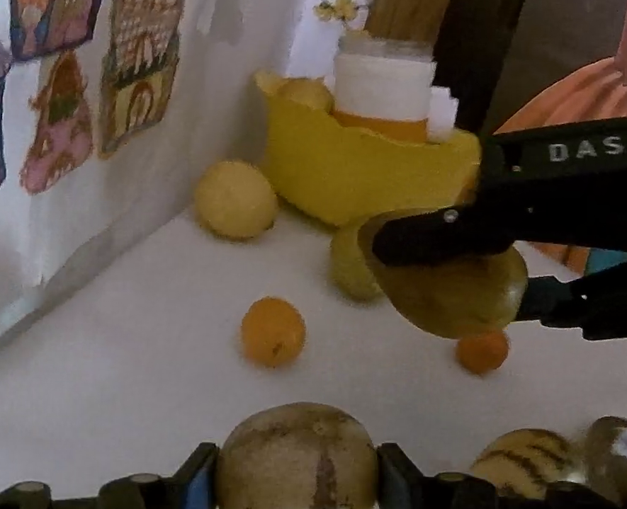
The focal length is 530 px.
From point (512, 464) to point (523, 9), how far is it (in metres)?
0.676

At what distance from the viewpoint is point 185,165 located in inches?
14.47

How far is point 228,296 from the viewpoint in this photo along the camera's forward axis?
0.312 meters

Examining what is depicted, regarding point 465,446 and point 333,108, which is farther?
point 333,108

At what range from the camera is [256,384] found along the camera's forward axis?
251 mm

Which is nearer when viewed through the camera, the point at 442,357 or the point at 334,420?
the point at 334,420

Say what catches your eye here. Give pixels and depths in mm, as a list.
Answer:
- white desk (123, 376): 229 mm

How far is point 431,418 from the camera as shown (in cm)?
26.4

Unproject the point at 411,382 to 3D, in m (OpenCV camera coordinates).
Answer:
(0.055, 0.071, 0.285)

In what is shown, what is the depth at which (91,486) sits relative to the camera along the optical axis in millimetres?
171

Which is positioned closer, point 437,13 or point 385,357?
point 385,357

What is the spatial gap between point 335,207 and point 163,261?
5.80 inches

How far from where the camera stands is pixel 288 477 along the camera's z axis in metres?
0.119

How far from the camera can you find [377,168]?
1.245 ft

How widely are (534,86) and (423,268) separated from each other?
623 mm

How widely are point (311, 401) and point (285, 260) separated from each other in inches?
5.40

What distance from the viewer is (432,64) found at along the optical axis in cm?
40.4

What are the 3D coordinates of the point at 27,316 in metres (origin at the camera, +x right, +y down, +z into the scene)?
(-0.141, 0.027, 0.230)
